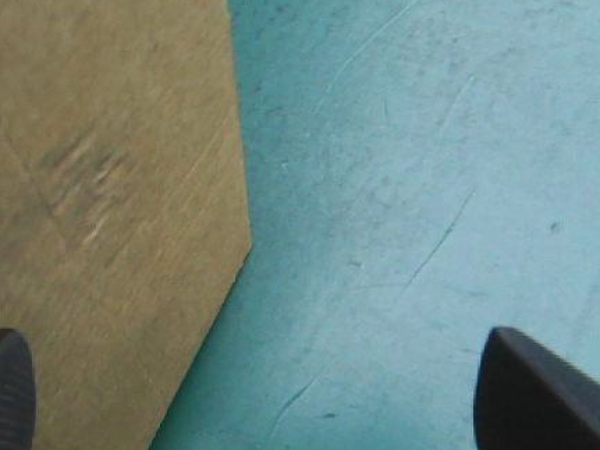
Question: Give the end-effector-frame move to the brown box located at (22, 162), all three parts. (Unit: m) Digits only. Count right and up and forward as positive.
Answer: (-0.035, 0.041, -0.002)

